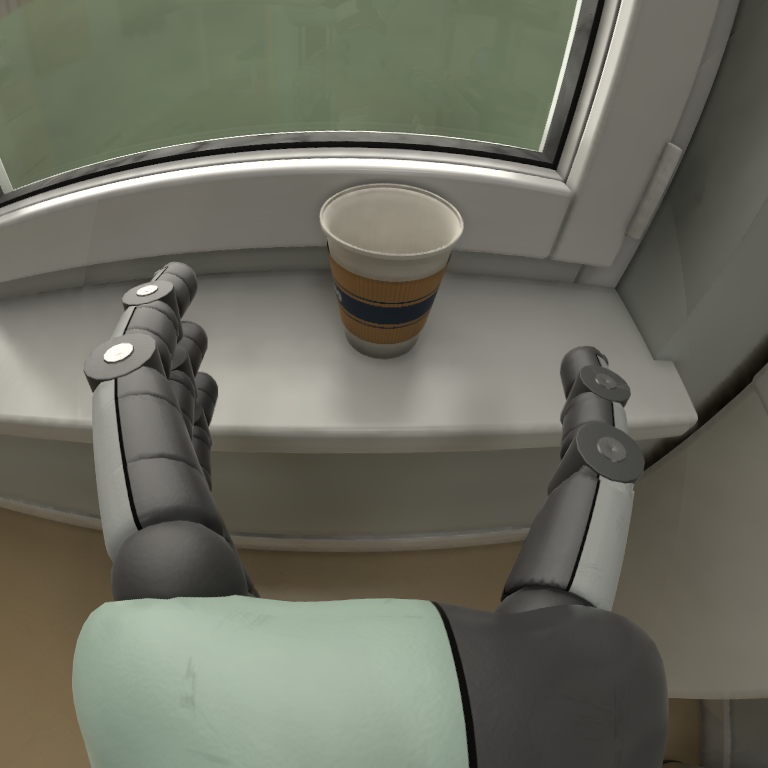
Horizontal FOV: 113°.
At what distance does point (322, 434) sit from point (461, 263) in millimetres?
178

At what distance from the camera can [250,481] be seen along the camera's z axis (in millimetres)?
443

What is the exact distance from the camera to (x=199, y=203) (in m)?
0.217

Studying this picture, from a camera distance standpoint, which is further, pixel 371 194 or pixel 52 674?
pixel 52 674

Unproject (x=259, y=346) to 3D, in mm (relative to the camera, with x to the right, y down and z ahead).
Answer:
(-84, -25, 253)

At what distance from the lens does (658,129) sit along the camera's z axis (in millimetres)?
170

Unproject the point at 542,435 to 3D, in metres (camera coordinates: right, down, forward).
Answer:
(0.102, 0.033, 0.235)

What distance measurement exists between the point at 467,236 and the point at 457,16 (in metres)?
1.733

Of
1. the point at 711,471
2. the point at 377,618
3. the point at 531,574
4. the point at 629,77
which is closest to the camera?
the point at 377,618

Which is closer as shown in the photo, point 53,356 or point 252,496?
point 53,356

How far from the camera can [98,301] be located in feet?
0.894

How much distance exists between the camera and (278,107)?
1465 mm

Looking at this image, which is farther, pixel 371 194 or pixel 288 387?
pixel 288 387

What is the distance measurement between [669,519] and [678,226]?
13.68 inches

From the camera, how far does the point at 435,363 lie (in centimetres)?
25.4

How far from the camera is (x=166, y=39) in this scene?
1.065m

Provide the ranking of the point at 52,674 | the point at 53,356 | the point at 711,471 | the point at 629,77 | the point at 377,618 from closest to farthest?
the point at 377,618 < the point at 629,77 < the point at 53,356 < the point at 711,471 < the point at 52,674

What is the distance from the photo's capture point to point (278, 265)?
292mm

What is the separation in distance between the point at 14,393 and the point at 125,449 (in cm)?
30.6

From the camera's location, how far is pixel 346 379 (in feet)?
0.793

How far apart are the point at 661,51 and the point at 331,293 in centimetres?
28.8

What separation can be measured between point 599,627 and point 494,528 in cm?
74.1

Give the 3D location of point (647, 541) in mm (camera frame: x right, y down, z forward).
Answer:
(350, 209, 406)
